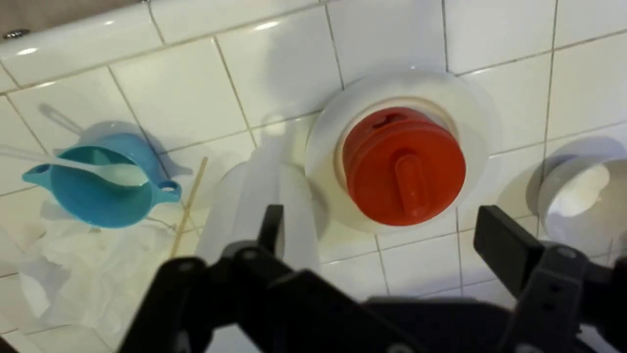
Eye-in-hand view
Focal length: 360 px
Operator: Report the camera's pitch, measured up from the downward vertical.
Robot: 31 degrees
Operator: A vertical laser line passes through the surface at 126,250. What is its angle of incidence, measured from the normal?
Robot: 40 degrees
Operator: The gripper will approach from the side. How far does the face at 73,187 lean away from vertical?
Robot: 18 degrees
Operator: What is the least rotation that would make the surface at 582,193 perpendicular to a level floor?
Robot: 82 degrees
